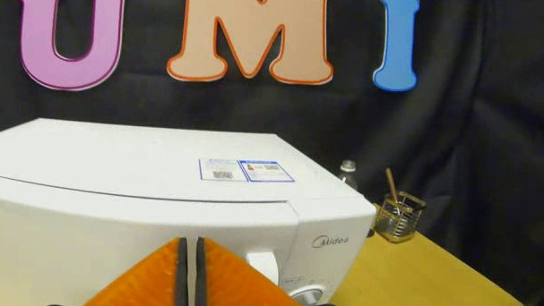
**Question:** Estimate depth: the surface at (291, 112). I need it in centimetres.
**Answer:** 59.0

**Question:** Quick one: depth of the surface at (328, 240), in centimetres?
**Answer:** 19.9

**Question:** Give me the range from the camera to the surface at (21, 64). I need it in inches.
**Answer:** 16.6

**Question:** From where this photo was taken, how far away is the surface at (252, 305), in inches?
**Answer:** 3.9

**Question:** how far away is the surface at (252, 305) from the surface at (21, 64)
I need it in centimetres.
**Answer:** 68.4

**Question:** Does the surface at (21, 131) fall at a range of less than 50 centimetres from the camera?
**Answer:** yes

